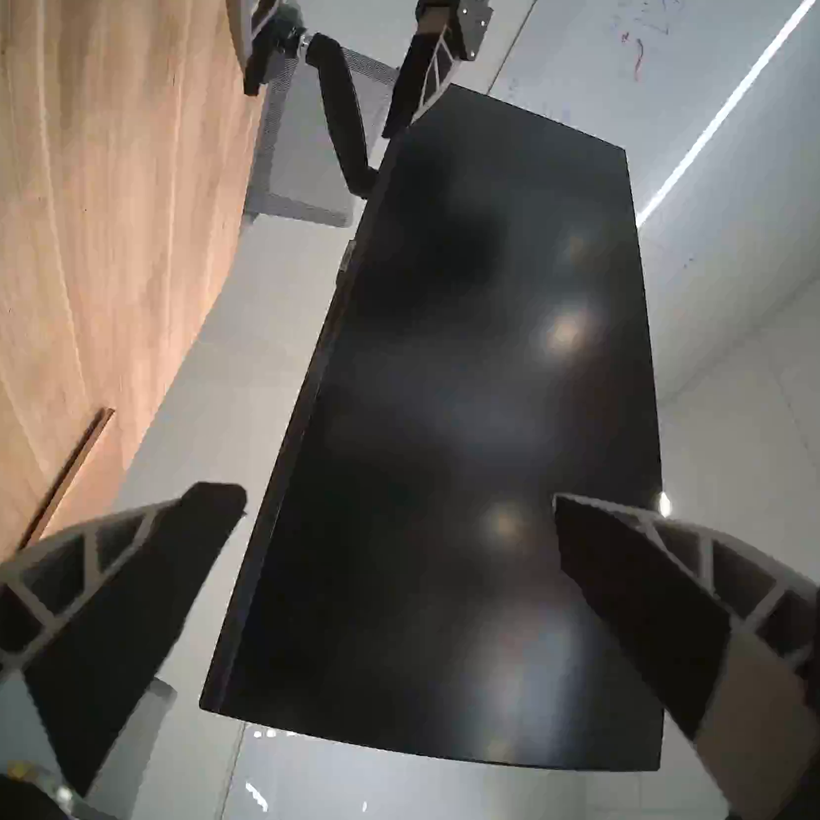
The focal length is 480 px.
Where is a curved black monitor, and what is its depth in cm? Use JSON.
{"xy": [406, 613], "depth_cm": 34.6}
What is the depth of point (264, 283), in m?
2.652
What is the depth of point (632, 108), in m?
1.727
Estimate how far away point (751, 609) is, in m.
0.064
